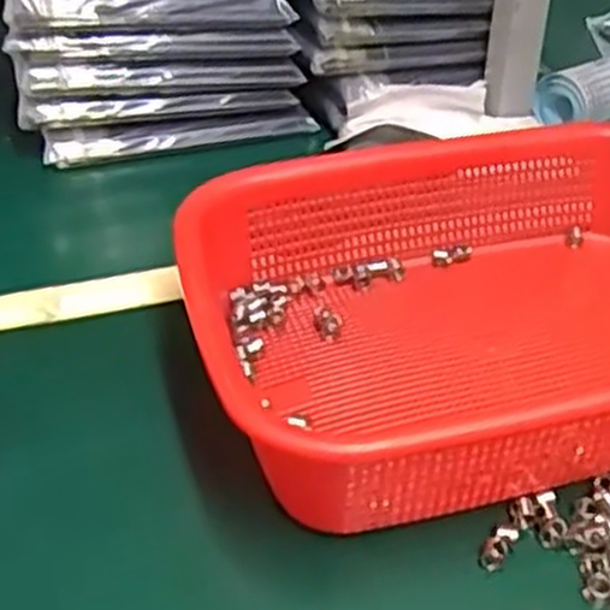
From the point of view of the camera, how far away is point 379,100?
2.207 feet

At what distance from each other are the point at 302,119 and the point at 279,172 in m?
0.213

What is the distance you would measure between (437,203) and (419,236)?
2.1cm

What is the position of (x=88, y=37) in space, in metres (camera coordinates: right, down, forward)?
(-0.142, -0.178, 0.623)

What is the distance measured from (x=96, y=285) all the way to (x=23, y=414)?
0.328 feet

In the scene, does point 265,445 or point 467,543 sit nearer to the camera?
point 265,445

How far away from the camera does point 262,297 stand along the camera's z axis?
505 mm

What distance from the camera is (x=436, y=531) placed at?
39.6 centimetres

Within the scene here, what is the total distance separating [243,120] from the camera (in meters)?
0.683

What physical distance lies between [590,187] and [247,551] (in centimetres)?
28.9

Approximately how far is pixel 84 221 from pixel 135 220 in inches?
1.39

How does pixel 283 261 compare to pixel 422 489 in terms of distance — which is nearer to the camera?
pixel 422 489

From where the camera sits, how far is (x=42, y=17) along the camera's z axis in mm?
605

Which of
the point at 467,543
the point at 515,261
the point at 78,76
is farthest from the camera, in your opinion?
the point at 78,76

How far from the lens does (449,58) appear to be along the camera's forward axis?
2.303ft

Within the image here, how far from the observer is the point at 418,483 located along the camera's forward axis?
37.6 centimetres

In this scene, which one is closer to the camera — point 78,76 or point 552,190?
point 552,190

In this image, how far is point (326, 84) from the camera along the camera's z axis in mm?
685

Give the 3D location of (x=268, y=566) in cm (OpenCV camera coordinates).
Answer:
(-1.3, 10.2, 39.1)

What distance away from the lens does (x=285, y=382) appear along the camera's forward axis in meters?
0.463

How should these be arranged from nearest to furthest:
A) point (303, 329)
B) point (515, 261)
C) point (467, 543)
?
point (467, 543)
point (303, 329)
point (515, 261)

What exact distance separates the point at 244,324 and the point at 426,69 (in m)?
0.308

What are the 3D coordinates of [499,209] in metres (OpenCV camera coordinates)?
(0.114, -0.056, 0.541)
